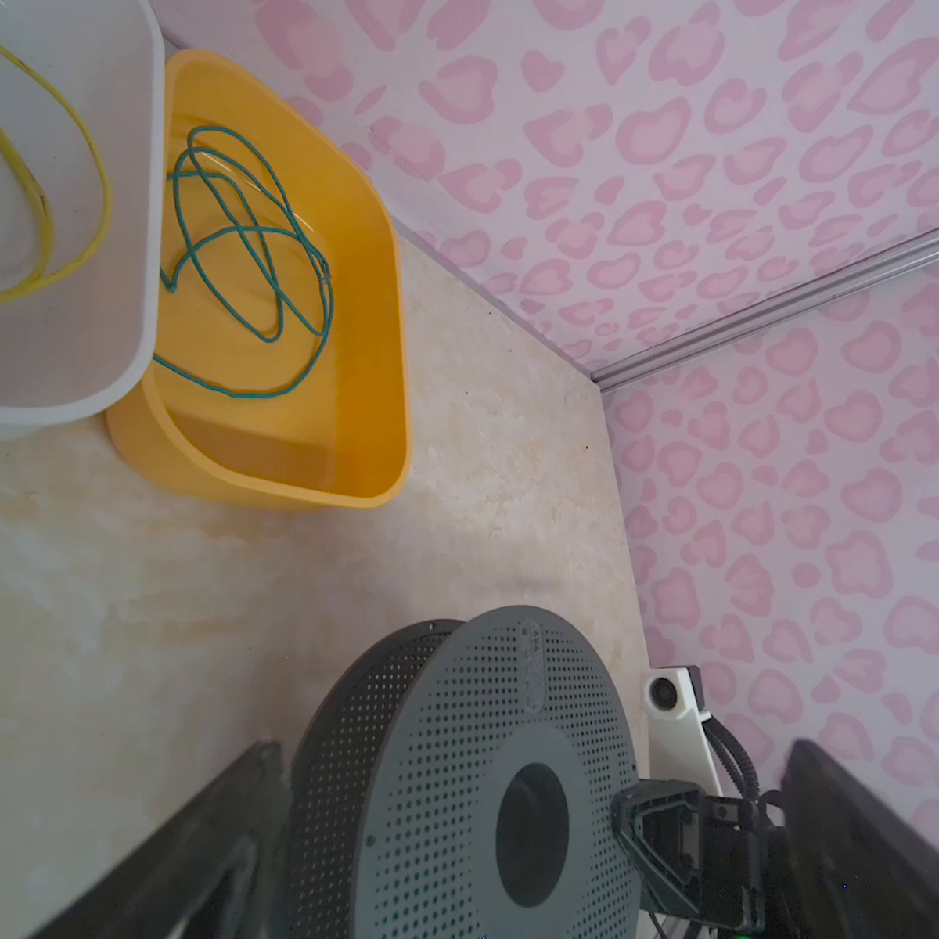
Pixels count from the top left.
Q1. Determine whether the gripper fingers lie to the left or right of the orange bin at pixel (311, 447) in image coordinates.
A1. right

Q2. quick one: does the grey perforated spool at pixel (510, 702) move right or left to get to the orange bin at pixel (311, 447)?
A2. left

Q3. Vertical direction only, in the image: which way is the grey perforated spool at pixel (510, 702) from the orange bin at pixel (311, 447), up or down?
A3. down

